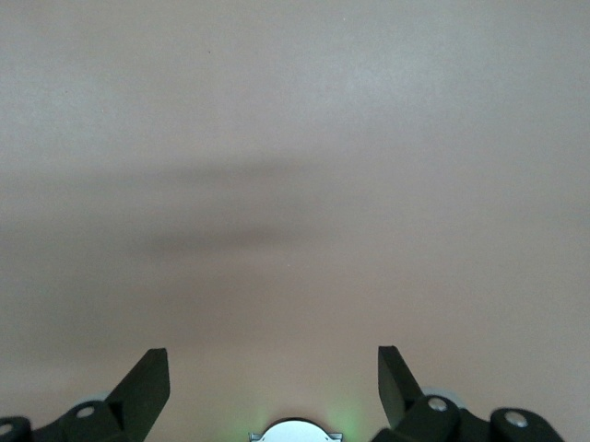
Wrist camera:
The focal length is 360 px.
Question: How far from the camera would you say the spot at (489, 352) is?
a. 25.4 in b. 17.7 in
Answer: a. 25.4 in

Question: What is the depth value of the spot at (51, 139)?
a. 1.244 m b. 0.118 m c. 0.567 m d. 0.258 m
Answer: c. 0.567 m

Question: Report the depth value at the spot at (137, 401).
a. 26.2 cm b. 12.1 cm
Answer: b. 12.1 cm

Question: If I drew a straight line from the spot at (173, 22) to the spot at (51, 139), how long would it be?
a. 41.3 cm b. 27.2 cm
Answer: b. 27.2 cm

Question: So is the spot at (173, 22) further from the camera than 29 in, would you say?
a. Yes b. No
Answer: b. No

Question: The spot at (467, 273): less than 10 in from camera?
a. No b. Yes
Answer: a. No

